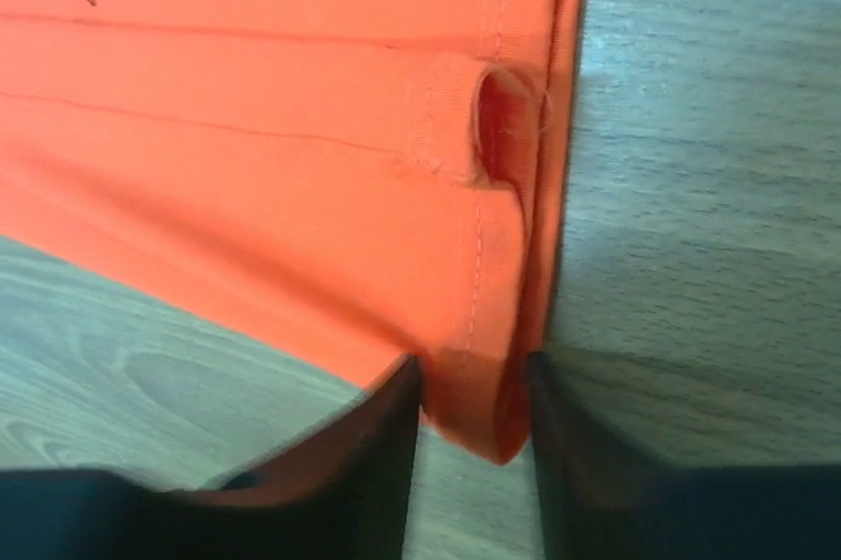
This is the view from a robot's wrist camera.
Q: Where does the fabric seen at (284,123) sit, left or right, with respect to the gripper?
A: Left
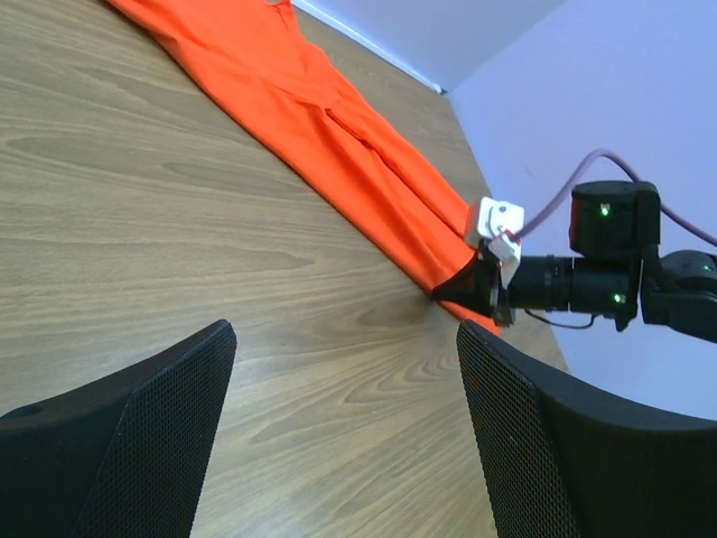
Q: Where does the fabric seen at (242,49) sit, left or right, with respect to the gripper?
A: Left
